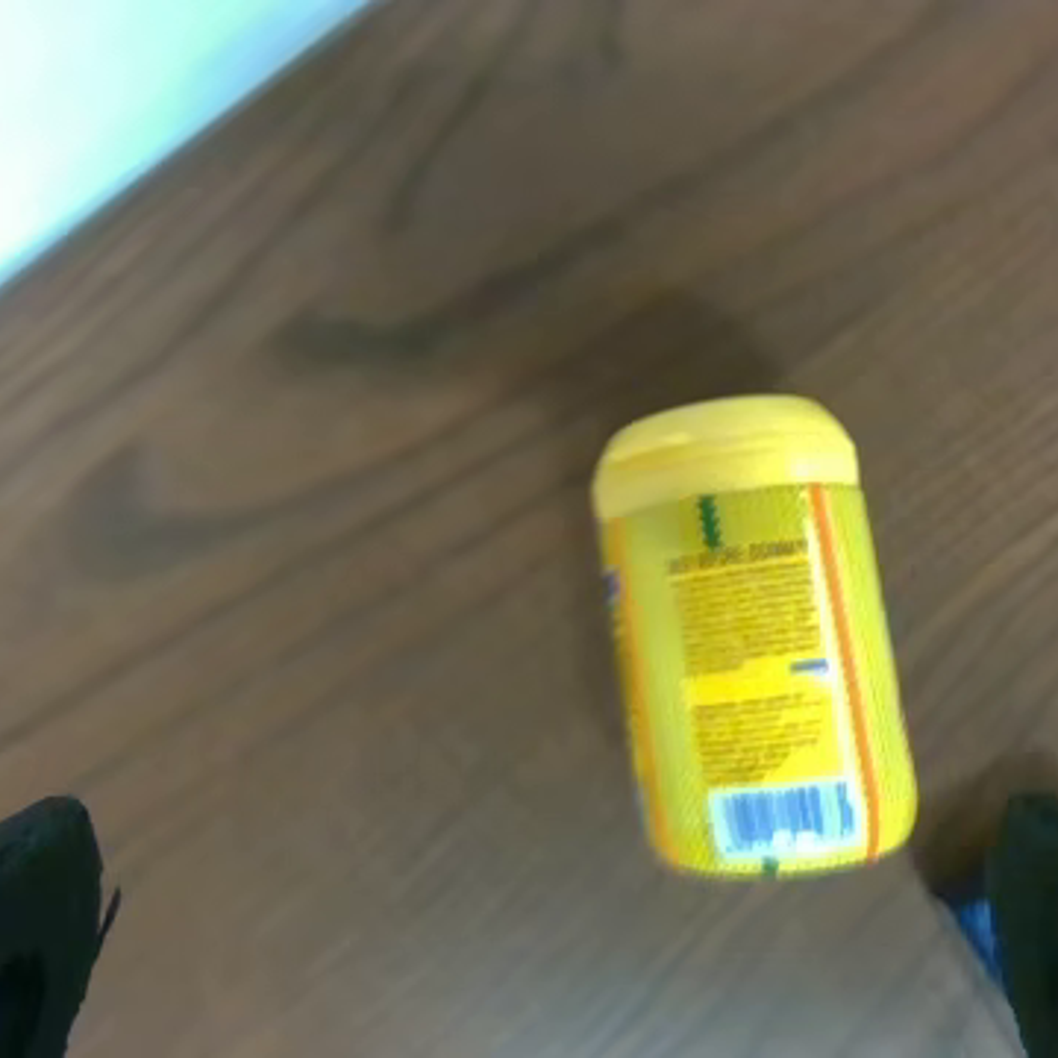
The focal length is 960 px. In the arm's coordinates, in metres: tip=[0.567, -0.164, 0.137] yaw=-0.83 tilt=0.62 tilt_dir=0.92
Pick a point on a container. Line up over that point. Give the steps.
Container: at (768, 747)
Where the gripper would land: (603, 774)
Gap right in the picture ≈ 0.034 m
Gap up in the picture ≈ 0.009 m
Picture right, in the arm's axes = (cos(yaw), sin(yaw)) = (cos(-0.83), sin(-0.83)) = (0.675, -0.738)
Picture up, in the arm's axes = (-sin(yaw), cos(yaw)) = (0.738, 0.675)
Move = gap right * picture right + gap up * picture up = 0.034 * (0.675, -0.738) + 0.009 * (0.738, 0.675) = (0.030, -0.019) m
Goal = tip + move = (0.567, -0.164) + (0.030, -0.019) = (0.597, -0.183) m
Length of the move = sqrt(0.030^2 + (-0.019)^2) = 0.036 m
Lined up to begin with (within 0.02 m)? 0.036 >= 0.02, so no
